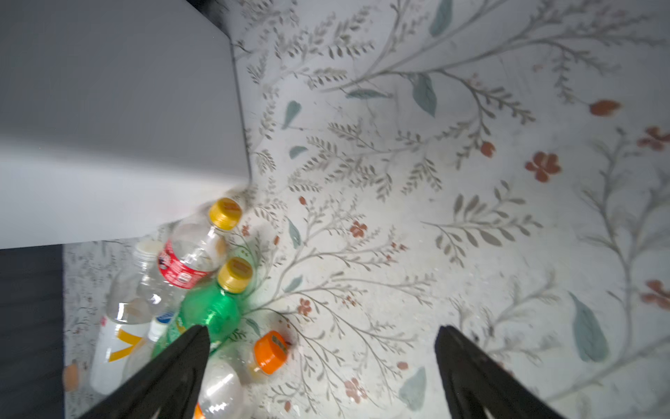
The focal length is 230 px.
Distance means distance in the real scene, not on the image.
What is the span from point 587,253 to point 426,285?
0.090m

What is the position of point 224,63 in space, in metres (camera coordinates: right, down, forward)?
(-0.116, -0.156, 0.279)

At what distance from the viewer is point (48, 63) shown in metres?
0.138

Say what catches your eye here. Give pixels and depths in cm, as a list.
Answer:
- bin [108, 109]: 16.1 cm

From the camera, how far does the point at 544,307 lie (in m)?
0.142

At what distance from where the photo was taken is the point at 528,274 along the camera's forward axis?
14.6cm

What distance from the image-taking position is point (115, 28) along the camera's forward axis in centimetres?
17.7

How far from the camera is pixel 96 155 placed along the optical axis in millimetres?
151

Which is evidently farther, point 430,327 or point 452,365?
point 430,327

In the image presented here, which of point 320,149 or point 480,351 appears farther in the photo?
point 320,149

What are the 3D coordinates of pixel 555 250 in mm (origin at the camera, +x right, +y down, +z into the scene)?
(140, 26, 141)

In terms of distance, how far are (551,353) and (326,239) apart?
163 mm

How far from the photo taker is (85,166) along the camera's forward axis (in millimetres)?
149

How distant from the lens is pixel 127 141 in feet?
0.547

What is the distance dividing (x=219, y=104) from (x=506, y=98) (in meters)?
0.256

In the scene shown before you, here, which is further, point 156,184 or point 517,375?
point 156,184

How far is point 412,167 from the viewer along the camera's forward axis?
0.603 ft

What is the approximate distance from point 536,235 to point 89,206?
0.341 meters
